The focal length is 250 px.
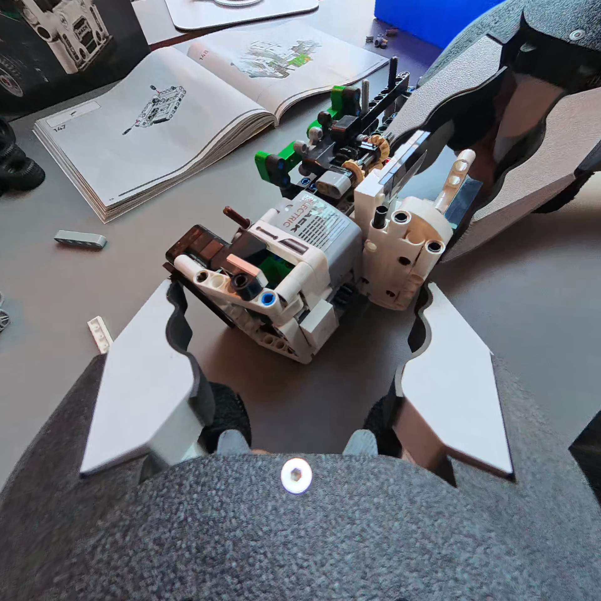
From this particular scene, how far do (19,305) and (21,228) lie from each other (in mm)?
78

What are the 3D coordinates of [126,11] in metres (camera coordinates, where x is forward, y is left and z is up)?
(0.276, 0.191, 0.317)

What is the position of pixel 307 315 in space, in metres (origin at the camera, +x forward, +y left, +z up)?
(0.114, -0.003, -0.007)

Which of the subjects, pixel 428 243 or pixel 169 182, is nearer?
pixel 428 243

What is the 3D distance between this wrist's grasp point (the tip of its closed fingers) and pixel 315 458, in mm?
111

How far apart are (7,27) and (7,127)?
8.5cm

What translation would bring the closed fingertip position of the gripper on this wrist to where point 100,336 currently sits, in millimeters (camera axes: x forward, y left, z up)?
(15, 133, -38)

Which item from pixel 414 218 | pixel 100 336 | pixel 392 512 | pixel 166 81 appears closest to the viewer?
pixel 392 512

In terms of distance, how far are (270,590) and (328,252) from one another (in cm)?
9.3

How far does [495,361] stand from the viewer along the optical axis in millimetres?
81

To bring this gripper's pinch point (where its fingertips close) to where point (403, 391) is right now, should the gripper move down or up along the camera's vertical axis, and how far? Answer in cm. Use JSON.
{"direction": "down", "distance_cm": 4.0}

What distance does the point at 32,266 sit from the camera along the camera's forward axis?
0.195 meters

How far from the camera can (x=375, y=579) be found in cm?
3.8

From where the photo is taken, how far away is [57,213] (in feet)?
0.715

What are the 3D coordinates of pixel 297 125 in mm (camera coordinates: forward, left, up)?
(267, 3, 185)

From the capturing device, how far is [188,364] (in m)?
0.078

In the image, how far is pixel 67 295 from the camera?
18.4 centimetres

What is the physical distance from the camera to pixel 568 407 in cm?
14.9

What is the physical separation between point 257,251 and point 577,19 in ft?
0.617

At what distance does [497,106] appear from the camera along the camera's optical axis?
0.157 meters

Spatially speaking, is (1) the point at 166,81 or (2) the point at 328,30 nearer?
(1) the point at 166,81

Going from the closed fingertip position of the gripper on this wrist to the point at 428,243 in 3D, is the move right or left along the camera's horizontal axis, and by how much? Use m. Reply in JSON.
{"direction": "right", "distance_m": 0.053}

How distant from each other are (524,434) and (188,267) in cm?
12.1

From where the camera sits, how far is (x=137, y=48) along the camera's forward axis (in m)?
0.301

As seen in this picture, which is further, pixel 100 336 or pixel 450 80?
pixel 100 336

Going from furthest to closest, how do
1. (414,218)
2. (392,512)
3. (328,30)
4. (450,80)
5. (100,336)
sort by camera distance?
1. (328,30)
2. (100,336)
3. (450,80)
4. (414,218)
5. (392,512)

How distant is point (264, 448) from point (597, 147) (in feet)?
0.710
